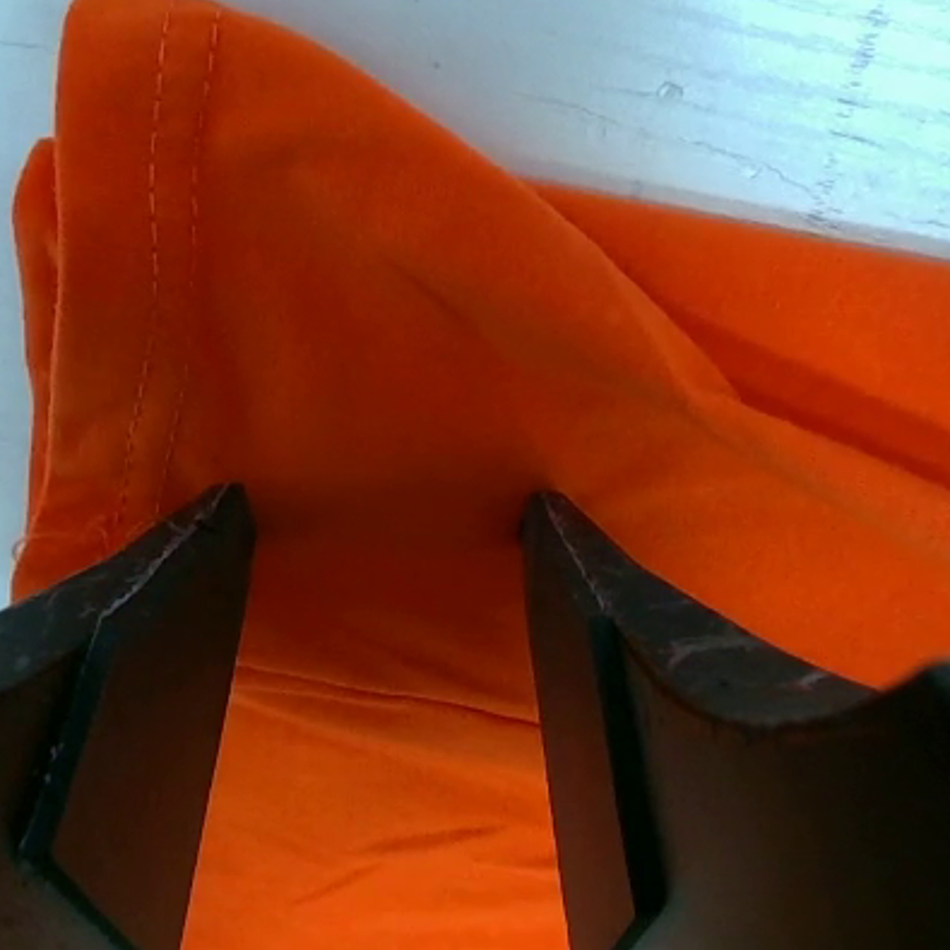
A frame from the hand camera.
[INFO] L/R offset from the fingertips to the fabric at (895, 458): 77mm to the right
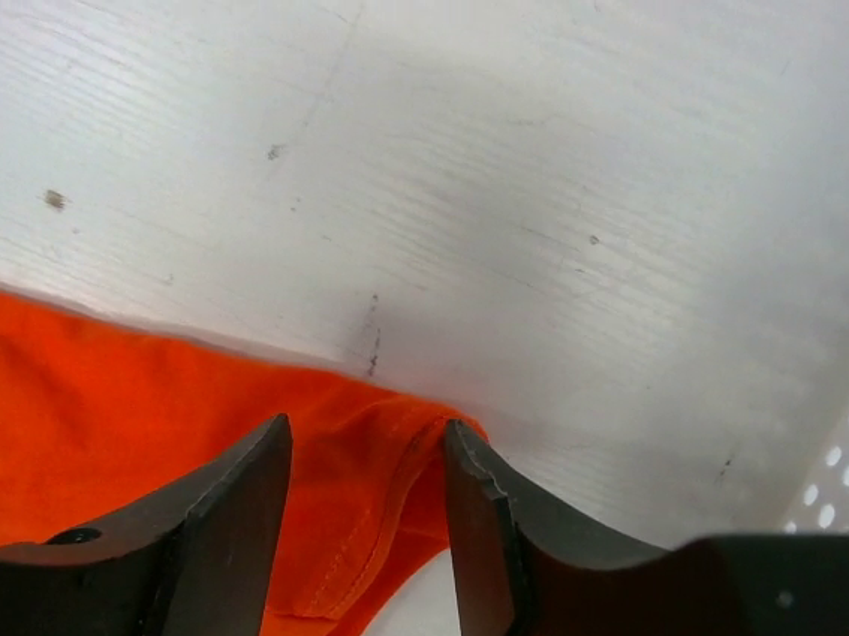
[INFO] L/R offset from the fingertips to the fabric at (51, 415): 100mm to the left
